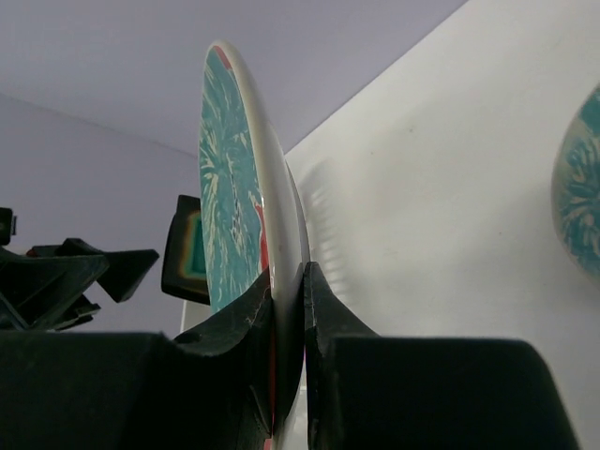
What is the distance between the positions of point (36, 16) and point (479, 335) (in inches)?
30.48

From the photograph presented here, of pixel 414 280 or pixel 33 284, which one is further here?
pixel 414 280

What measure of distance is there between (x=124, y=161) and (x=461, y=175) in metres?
0.804

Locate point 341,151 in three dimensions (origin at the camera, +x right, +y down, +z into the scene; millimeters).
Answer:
(58, -124, 642)

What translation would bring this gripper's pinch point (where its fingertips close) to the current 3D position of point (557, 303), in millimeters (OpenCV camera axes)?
(193, 42, 124)

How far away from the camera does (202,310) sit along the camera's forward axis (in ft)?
2.406

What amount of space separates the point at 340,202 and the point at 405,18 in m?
0.278

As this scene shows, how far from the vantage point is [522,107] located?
0.346m

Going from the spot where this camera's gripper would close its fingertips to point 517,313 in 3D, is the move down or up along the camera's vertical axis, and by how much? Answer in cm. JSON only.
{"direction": "down", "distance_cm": 5.5}

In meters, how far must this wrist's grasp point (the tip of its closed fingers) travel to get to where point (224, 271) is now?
0.104

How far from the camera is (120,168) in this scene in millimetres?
890

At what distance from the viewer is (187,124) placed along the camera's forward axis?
832mm

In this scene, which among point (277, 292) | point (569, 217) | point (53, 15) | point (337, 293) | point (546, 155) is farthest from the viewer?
point (53, 15)

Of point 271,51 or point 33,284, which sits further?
point 271,51

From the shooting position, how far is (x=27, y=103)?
0.824 m

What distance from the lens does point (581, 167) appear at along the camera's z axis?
0.857ft

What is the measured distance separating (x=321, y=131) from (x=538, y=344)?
0.563 meters

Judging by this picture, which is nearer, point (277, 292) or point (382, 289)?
point (277, 292)

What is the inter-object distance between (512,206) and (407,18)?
0.318 m

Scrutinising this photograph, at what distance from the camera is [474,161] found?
37.9 centimetres

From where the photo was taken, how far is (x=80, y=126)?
867mm

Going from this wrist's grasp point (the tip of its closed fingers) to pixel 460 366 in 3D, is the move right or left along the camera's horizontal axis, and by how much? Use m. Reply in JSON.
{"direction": "right", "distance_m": 0.019}

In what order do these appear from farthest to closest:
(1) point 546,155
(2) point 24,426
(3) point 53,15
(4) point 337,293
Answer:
(3) point 53,15 > (4) point 337,293 > (1) point 546,155 > (2) point 24,426

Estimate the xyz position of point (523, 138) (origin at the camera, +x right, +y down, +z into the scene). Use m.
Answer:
(0.199, -0.078, 0.336)

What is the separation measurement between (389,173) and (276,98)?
312 mm

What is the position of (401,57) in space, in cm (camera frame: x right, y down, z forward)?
(14.2, -25.0, 55.6)

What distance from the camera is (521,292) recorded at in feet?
0.983
